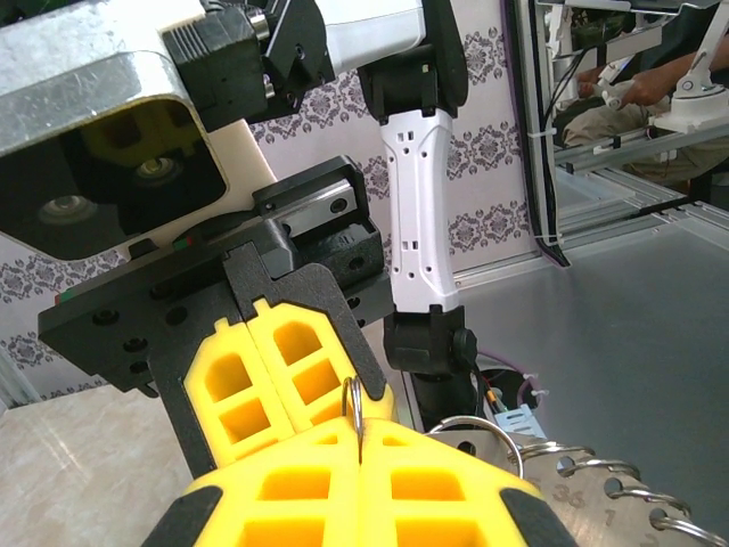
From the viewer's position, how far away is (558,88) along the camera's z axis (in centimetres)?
64.8

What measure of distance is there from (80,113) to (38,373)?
99.3cm

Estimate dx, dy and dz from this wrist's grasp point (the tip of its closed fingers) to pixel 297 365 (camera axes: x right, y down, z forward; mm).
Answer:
(-16, -12, 20)

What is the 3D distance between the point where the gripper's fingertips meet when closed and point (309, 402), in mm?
26

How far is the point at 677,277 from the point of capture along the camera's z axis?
62.4cm

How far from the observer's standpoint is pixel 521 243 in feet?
2.528

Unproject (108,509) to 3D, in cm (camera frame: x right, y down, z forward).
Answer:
(-29.5, 27.6, 52.6)

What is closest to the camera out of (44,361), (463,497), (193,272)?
(463,497)

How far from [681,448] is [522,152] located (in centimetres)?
46.4

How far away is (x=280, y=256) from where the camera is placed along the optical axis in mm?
127

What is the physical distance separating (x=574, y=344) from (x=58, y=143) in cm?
59.6

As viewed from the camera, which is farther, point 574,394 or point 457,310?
point 574,394

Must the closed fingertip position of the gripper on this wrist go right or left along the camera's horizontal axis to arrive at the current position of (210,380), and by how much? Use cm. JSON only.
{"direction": "left", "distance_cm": 3.8}

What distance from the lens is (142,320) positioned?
12.8 centimetres

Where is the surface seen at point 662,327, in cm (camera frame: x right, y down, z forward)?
(37.8, 6.2, 54.8)

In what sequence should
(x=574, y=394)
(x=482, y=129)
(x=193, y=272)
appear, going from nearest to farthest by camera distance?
(x=193, y=272), (x=574, y=394), (x=482, y=129)

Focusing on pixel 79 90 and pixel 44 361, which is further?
pixel 44 361

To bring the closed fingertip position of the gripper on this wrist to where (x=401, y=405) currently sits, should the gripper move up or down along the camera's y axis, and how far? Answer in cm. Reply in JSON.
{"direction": "down", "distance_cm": 12.2}

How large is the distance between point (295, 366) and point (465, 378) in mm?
389

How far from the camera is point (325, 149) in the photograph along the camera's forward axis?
68.3cm

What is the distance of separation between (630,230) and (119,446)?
88.1cm

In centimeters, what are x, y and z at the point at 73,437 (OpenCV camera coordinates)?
(-43.0, 24.2, 67.2)

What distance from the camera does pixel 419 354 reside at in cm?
44.0

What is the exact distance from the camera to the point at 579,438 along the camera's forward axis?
44.4cm

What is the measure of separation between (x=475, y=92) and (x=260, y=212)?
0.612 meters

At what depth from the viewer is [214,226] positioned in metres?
0.145

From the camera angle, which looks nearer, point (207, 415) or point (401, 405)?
point (207, 415)
